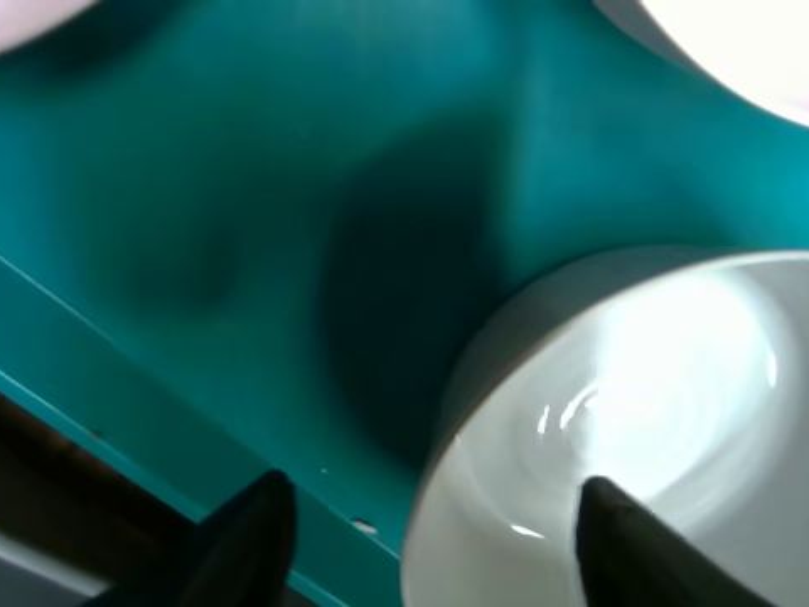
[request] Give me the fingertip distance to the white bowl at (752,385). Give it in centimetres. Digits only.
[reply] 9.7
